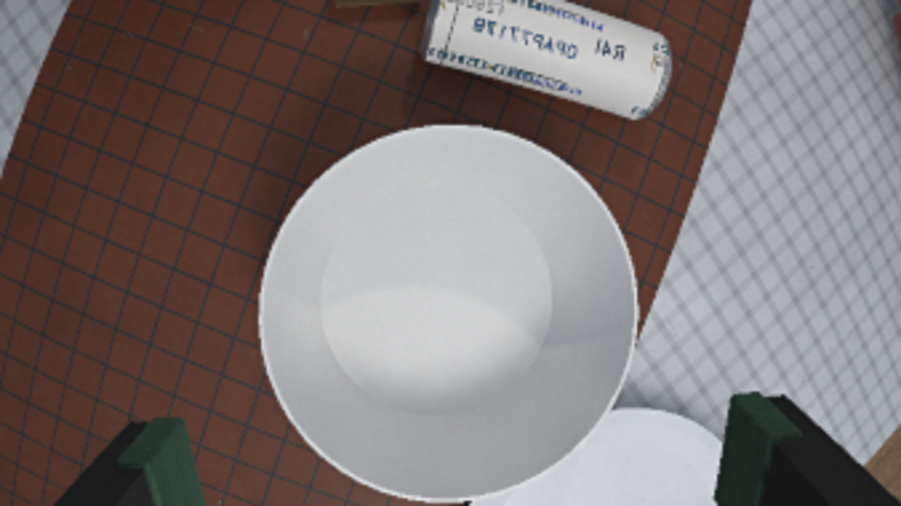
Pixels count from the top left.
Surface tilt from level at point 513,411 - 65 degrees
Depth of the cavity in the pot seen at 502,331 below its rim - 8 centimetres
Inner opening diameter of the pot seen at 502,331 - 17 centimetres
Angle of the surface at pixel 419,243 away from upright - 90 degrees
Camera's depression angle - 83 degrees
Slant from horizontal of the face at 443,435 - 65 degrees
